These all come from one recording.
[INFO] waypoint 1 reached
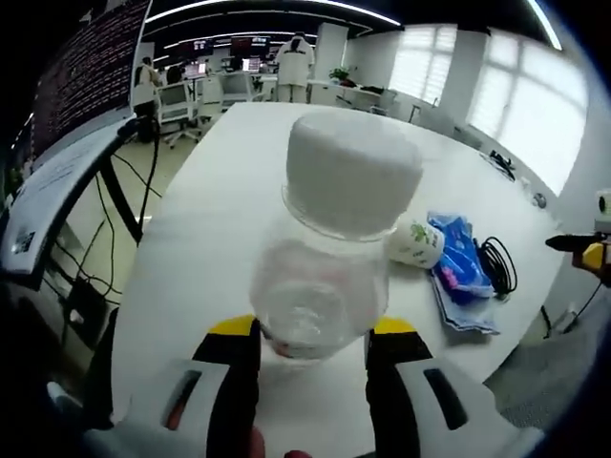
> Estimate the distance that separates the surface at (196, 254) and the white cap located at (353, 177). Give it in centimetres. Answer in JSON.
{"result_cm": 23.3}
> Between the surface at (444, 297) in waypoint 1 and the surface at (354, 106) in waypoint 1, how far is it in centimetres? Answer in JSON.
{"result_cm": 370.2}
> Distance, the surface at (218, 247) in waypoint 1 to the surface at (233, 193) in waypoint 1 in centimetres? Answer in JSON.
{"result_cm": 11.2}
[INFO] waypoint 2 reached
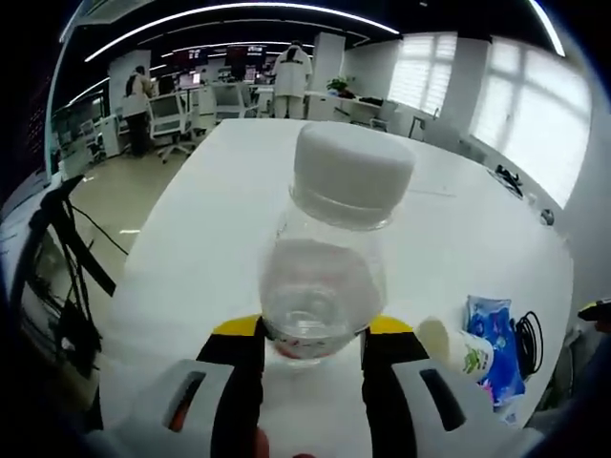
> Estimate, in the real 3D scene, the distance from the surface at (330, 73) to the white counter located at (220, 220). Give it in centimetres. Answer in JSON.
{"result_cm": 620.1}
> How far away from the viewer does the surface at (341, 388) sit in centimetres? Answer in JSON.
{"result_cm": 13.5}
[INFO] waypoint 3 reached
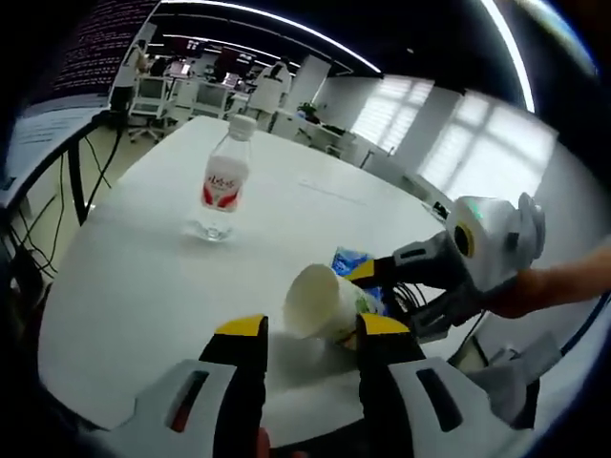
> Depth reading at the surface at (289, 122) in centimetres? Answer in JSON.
{"result_cm": 295.1}
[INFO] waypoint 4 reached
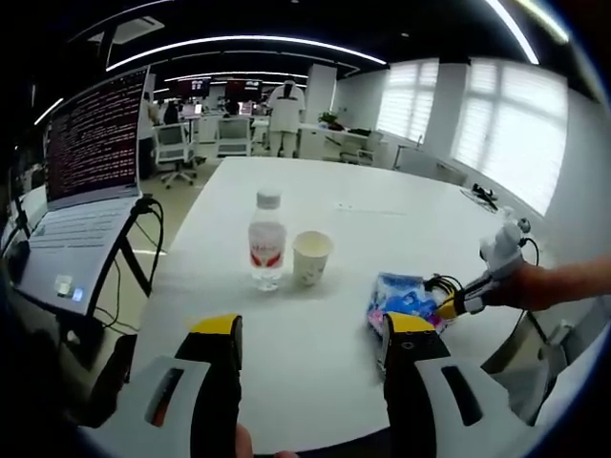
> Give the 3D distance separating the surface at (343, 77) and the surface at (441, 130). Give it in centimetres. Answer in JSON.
{"result_cm": 482.9}
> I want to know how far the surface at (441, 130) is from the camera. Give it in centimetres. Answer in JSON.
{"result_cm": 258.7}
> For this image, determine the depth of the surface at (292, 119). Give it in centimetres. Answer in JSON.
{"result_cm": 247.7}
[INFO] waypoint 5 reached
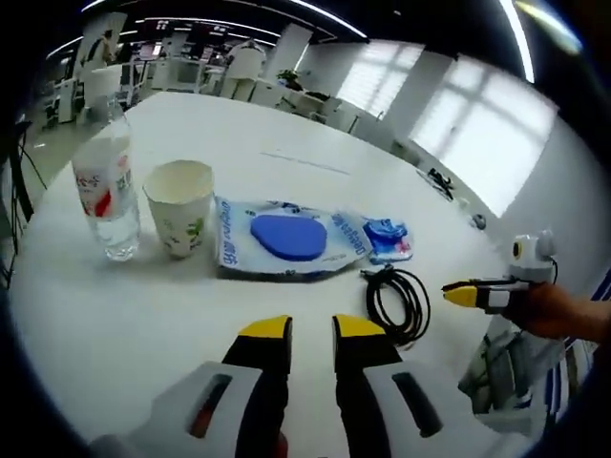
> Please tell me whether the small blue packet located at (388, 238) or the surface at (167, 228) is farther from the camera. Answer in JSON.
{"result": "small blue packet located at (388, 238)"}
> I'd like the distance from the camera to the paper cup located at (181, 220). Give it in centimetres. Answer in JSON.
{"result_cm": 14.2}
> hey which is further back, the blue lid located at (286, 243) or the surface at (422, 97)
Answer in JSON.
{"result": "surface at (422, 97)"}
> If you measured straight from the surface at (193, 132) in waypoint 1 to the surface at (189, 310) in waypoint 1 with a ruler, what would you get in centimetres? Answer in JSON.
{"result_cm": 297.4}
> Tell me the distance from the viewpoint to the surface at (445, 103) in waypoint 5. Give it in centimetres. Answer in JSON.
{"result_cm": 201.5}
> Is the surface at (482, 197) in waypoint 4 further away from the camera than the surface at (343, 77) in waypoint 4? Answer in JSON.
{"result": false}
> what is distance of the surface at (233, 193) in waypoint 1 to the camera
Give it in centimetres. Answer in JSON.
{"result_cm": 30.6}
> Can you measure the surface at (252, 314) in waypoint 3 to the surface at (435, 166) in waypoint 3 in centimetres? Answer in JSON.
{"result_cm": 325.7}
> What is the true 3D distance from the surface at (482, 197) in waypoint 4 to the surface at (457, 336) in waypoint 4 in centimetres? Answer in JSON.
{"result_cm": 168.3}
